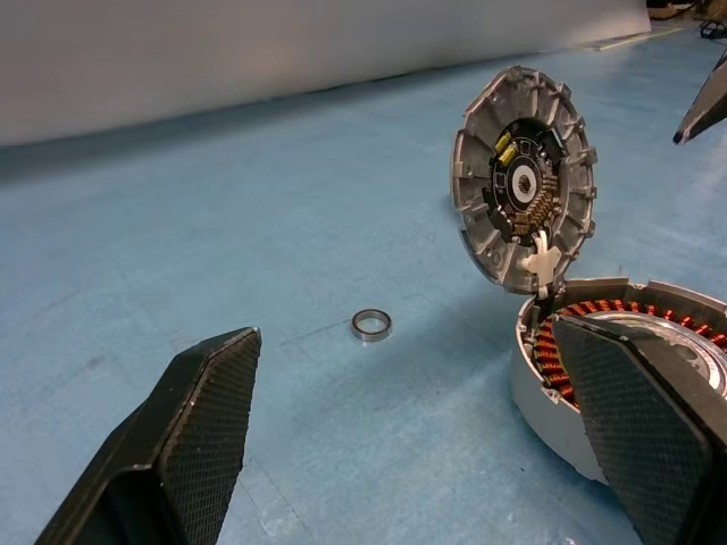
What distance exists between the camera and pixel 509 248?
18.6 centimetres

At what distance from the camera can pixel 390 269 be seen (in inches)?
10.74

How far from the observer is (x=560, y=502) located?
154mm

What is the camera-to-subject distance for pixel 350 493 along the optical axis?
158mm

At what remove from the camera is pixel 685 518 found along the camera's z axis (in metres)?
0.063

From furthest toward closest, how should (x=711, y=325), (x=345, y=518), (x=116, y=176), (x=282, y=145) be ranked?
(x=282, y=145) → (x=116, y=176) → (x=711, y=325) → (x=345, y=518)

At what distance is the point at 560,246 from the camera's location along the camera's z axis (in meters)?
0.200

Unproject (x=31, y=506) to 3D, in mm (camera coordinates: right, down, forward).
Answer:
(-118, 80, 158)

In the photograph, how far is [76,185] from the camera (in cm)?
39.4

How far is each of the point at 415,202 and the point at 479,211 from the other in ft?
0.578

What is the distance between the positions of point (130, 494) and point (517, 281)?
6.35 inches

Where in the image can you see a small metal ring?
(373, 323)

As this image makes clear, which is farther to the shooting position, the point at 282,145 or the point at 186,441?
the point at 282,145

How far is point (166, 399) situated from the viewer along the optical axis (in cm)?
7.3

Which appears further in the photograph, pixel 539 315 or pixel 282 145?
pixel 282 145

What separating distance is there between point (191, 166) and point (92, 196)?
9.1 cm

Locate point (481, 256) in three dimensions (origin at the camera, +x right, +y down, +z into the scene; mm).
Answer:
(45, -9, 176)

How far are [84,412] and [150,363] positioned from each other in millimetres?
33
